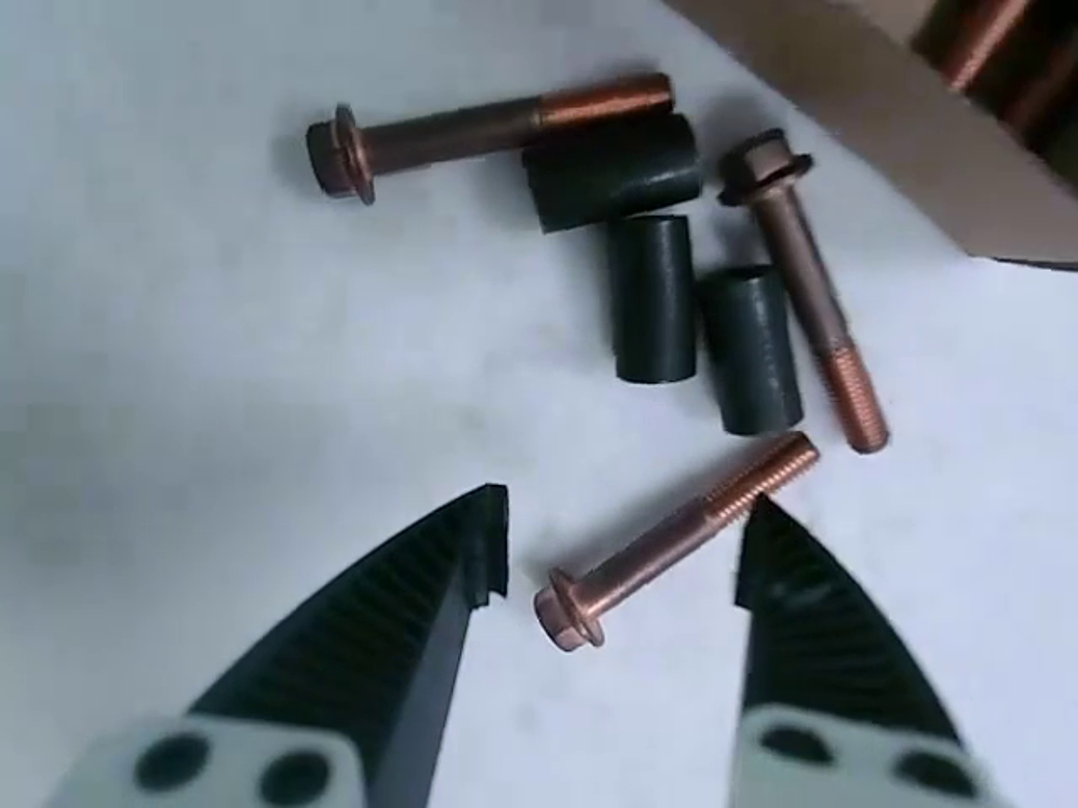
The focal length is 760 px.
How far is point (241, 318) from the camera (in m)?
0.170
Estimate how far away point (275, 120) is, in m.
0.160
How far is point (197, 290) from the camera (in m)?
0.168
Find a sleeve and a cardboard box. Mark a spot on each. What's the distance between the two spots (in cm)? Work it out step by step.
Sleeve: pixel (610, 169), depth ~ 14.9 cm
Cardboard box: pixel (876, 93), depth ~ 12.7 cm
Offset in the image plane ~ 4.3 cm
Depth offset = 14.9 - 12.7 = 2.2 cm
Straight-line distance = sqrt(offset in the image plane**2 + depth offset**2) = sqrt(4.3**2 + 2.2**2) = 4.8 cm
